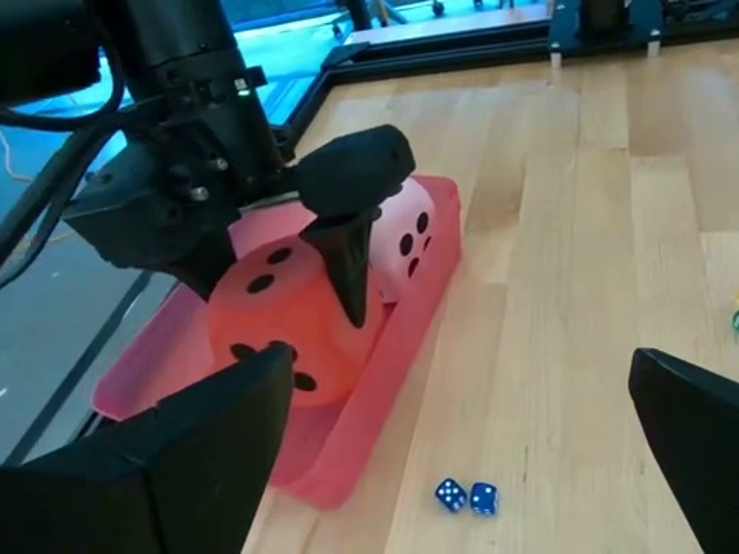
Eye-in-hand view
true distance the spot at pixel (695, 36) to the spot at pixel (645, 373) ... 48.7 cm.
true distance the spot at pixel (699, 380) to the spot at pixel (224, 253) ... 24.3 cm.
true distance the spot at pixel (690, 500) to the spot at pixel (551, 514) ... 17.7 cm.
